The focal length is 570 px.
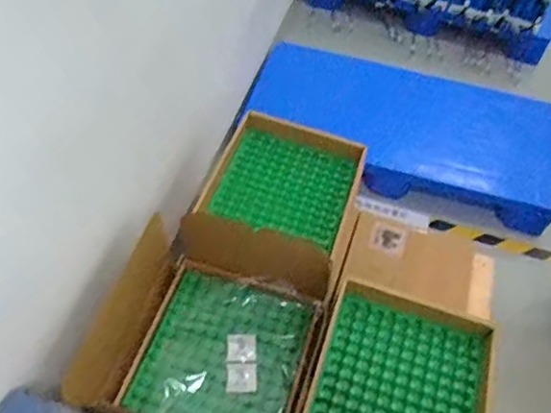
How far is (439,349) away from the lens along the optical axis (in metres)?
1.16

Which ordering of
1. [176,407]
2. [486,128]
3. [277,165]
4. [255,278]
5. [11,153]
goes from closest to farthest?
[11,153], [176,407], [255,278], [277,165], [486,128]

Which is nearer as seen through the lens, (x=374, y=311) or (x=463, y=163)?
(x=374, y=311)

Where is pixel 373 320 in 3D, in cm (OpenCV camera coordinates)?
(20.5, 23.8, 118.5)

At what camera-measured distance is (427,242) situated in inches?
64.07

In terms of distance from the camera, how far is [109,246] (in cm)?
110.1

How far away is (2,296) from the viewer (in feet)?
2.91

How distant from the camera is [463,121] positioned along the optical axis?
2131mm

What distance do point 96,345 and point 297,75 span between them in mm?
1562

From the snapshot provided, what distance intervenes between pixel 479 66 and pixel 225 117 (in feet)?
3.94

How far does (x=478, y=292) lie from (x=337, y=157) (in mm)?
571

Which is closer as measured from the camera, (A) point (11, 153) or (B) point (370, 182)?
(A) point (11, 153)

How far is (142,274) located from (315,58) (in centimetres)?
143.5

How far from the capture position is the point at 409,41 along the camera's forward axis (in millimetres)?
2580

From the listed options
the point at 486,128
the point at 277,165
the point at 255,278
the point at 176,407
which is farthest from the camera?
the point at 486,128

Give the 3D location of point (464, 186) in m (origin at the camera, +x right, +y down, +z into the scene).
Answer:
(0.646, -0.067, 1.939)

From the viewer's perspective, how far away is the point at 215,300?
3.918ft

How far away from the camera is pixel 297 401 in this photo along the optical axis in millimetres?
1040

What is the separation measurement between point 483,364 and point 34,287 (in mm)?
853

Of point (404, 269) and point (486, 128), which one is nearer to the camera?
point (404, 269)

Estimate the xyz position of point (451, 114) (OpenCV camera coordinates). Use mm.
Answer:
(662, -346, 2139)

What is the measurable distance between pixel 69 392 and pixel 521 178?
1.69 m

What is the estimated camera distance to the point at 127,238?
3.742 ft
